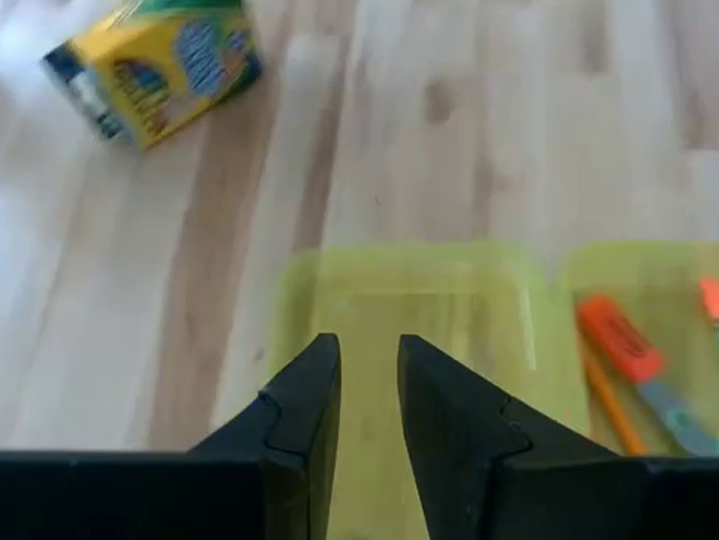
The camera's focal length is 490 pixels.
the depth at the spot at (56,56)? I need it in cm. 26.0 cm
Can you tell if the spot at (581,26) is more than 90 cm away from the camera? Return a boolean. false
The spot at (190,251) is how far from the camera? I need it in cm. 29.3 cm
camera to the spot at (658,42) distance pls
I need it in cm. 35.3 cm
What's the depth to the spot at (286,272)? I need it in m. 0.288 m
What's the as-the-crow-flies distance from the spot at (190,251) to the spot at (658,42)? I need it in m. 0.353 m
